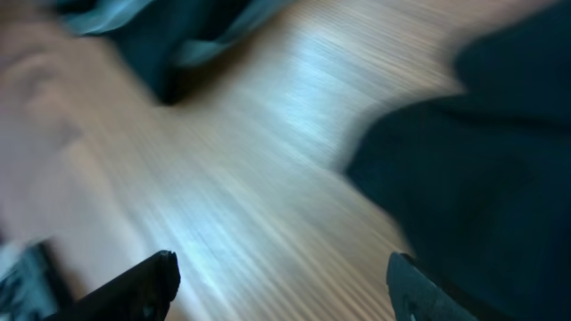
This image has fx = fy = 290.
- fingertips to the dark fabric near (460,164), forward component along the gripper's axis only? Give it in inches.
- 4.0 inches
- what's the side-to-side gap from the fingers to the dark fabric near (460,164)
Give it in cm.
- Right 11.7 centimeters
